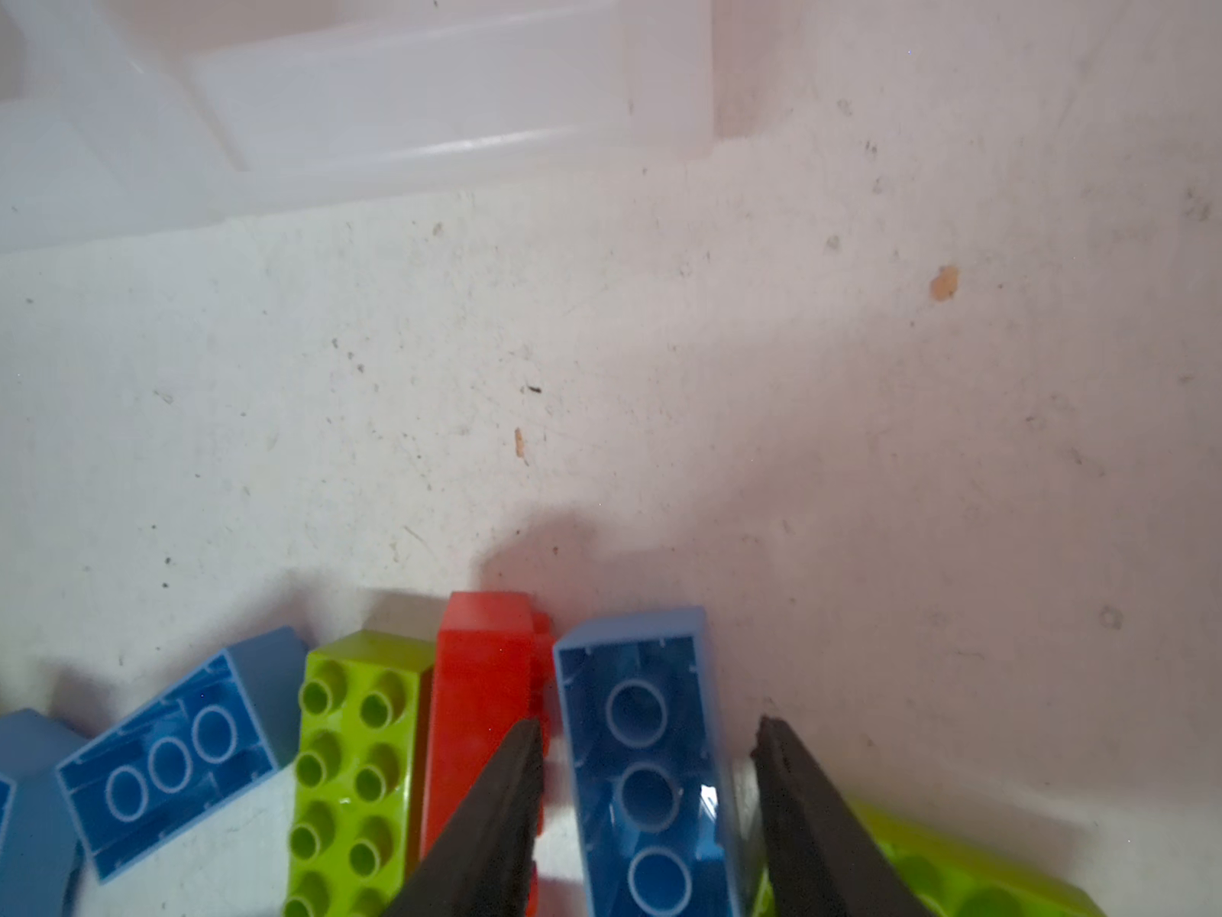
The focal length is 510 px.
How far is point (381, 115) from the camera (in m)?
0.105
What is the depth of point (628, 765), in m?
0.109
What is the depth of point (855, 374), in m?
0.122
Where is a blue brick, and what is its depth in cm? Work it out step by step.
Location: (633, 666)
Edges: (574, 781), (723, 760)
Size in the image = sqrt((723 - 574)^2 + (781 - 760)^2) = 150 px
Physical size: about 3.2 cm
Depth = focal length * physical size / size in the image = 510 * 3.2 / 150 = 10.9 cm
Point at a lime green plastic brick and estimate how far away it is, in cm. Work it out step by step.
Location: (368, 676)
Edges: (294, 771), (422, 781)
Size in the image = sqrt((422 - 294)^2 + (781 - 771)^2) = 128 px
Physical size: about 3.3 cm
Depth = focal length * physical size / size in the image = 510 * 3.3 / 128 = 13.1 cm
